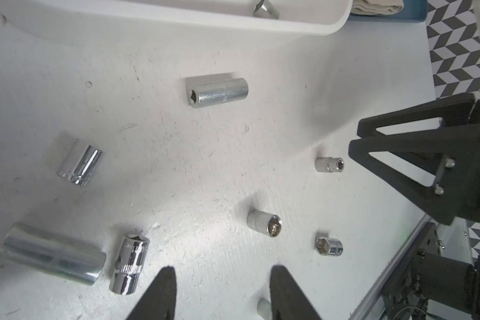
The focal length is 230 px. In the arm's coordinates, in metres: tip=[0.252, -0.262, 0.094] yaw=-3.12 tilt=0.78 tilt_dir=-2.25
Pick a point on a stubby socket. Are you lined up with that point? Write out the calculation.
Stubby socket: pixel (129, 263)
Spot straight below the gripper: (149, 226)
Offset right in the picture ≈ -0.015 m
Offset up in the picture ≈ -0.015 m
Picture right, in the arm's axes = (cos(yaw), sin(yaw)) = (cos(-3.12), sin(-3.12)) = (-1.000, -0.022)
Picture up, in the arm's axes = (-sin(yaw), cos(yaw)) = (0.022, -1.000)
Move = offset right × picture right + offset up × picture up = -0.015 × (-1.000, -0.022) + (-0.015) × (0.022, -1.000) = (0.015, 0.015) m
Target = tip + move = (0.252, -0.262) + (0.015, 0.015) = (0.267, -0.247) m
Distance to move = √(0.015² + 0.015²) = 0.021 m
Lined up (within 0.02 m)? 0.021 ≥ 0.02, so no
